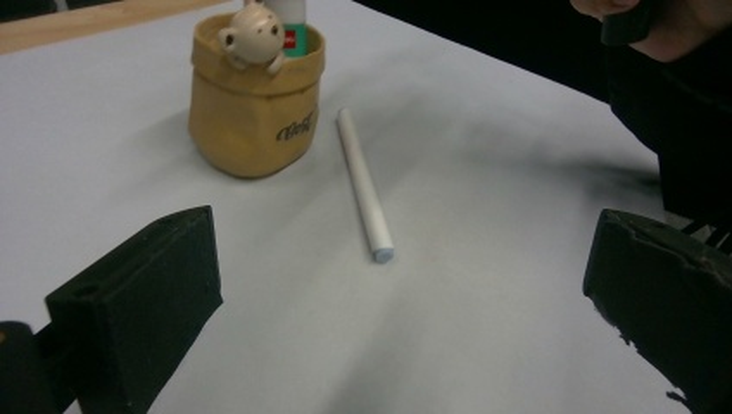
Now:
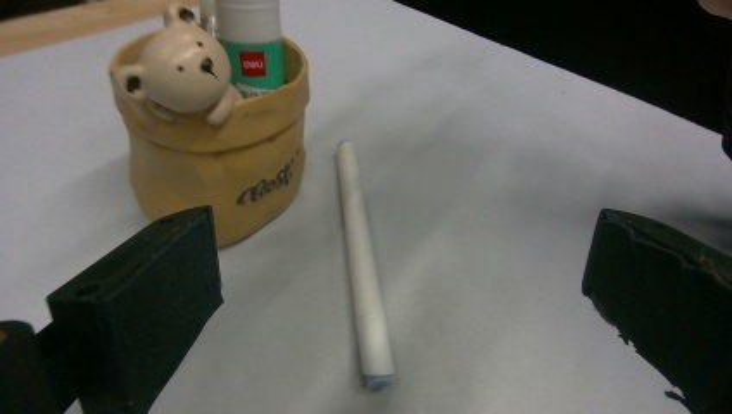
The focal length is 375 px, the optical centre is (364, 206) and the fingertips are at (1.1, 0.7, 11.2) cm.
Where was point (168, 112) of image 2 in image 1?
[242, 63]
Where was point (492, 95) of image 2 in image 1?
[452, 80]
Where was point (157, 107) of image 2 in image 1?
[236, 59]
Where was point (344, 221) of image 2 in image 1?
[348, 162]
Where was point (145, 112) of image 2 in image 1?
[223, 65]
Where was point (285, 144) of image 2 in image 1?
[309, 97]
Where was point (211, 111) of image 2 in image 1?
[270, 63]
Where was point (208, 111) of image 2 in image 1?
[269, 63]
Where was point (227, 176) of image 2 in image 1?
[272, 116]
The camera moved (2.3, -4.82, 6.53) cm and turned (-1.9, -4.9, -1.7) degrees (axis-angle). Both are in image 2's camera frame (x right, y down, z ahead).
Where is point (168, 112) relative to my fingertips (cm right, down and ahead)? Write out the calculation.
Match in image 1: (242, 63)
Lens distortion: small
Corrected for the turn = (242, 63) rotated by (1.9, 4.9, 1.7) degrees = (280, 49)
Shift in x = 280 − 168 = 112 px
Pixels from centre = 280 − 364 = -84 px
Depth = (focal length × move right − pixels from centre × move ahead) / shift = (375 × 2.3 − (-84) × 6.53) / 112 = (862.5 − (-548.52)) / 112 = 1411.02 / 112 = 12.6 cm
Right of the camera = (x − centre x) × depth / focal length = (168 − 364) × 12.6 / 375 = -6.6 cm
Down from the camera = (y − centre y) × depth / focal length = (112 − 206) × 12.6 / 375 = -3.2 cm
Offset = (right, down, depth) − fingertips = (-6.6, -3.2, 12.6) − (1.1, 0.7, 11.2) = (-7.7, -3.9, 1.4) cm
Would closing now pinch that exact spot? no
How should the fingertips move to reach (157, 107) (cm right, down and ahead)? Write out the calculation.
Match in image 1: (236, 59)
Lens distortion: small
Corrected for the turn = (236, 59) rotated by (1.9, 4.9, 1.7) degrees = (274, 45)
Shift in x = 274 − 157 = 117 px
Pixels from centre = 274 − 364 = -90 px
Depth = (focal length × move right − pixels from centre × move ahead) / shift = (375 × 2.3 − (-90) × 6.53) / 117 = (862.5 − (-587.7)) / 117 = 1450.2 / 117 = 12.4 cm
Right of the camera = (x − centre x) × depth / focal length = (157 − 364) × 12.4 / 375 = -6.8 cm
Down from the camera = (y − centre y) × depth / focal length = (107 − 206) × 12.4 / 375 = -3.3 cm
Offset = (right, down, depth) − fingertips = (-6.8, -3.3, 12.4) − (1.1, 0.7, 11.2) = (-7.9, -4.0, 1.2) cm
Would closing now pinch that exact spot? no
